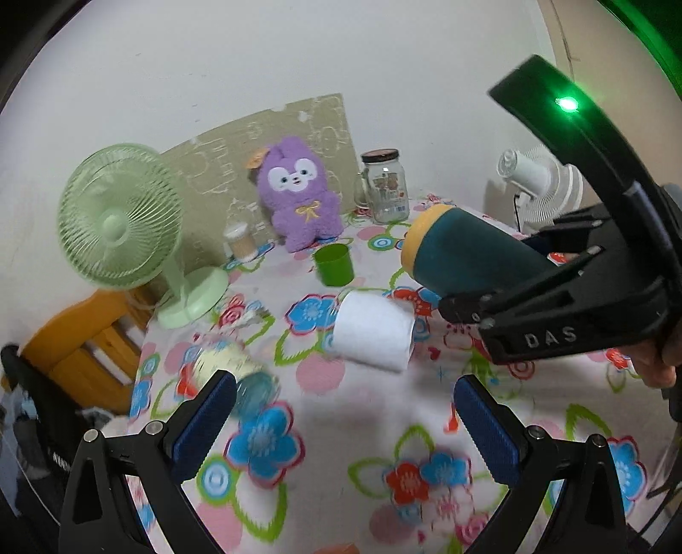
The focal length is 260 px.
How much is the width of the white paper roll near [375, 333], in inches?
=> About 2.8 in.
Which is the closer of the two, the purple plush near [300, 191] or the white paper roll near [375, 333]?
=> The white paper roll.
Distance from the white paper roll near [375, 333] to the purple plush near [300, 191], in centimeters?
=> About 32.8 cm.
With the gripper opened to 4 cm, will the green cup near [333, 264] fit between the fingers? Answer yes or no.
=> No.
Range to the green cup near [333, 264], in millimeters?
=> About 355 mm.
